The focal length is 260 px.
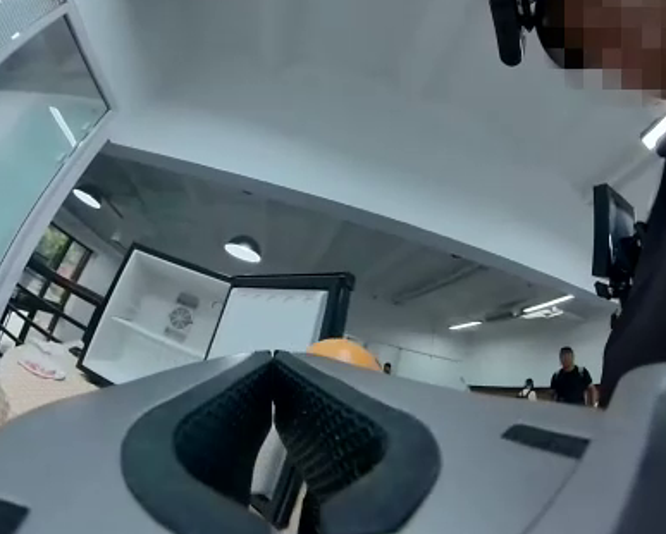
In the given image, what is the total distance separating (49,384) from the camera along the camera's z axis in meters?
0.412

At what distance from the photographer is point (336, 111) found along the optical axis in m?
2.195

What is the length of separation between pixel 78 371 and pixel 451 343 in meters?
6.870

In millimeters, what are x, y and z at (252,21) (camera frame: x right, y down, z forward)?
(-647, -2309, 1696)

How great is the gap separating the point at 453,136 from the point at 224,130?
2.262 m

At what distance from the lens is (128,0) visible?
0.932 meters

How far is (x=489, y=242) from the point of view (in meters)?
2.116

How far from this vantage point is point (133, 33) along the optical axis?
1.184 meters

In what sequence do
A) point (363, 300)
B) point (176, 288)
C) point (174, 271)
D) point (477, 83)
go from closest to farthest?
point (174, 271), point (176, 288), point (477, 83), point (363, 300)

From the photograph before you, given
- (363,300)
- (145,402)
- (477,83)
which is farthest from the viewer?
(363,300)

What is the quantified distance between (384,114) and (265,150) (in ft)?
4.225

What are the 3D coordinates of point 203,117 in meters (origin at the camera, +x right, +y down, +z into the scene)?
(-1.106, -1.314, 1.843)

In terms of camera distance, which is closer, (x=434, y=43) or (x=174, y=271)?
(x=174, y=271)

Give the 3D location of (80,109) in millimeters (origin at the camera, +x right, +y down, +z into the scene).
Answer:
(-2013, -1236, 1205)

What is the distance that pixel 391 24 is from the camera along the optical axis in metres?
1.737

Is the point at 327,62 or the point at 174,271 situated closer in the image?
the point at 174,271

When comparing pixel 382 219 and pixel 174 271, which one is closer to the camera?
pixel 174 271

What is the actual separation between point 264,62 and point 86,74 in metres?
1.744

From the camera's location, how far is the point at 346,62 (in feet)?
6.892

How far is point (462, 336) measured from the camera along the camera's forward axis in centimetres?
638.5

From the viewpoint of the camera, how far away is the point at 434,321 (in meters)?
6.229

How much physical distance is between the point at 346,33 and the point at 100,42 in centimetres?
213.3

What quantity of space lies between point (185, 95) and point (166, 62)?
490mm
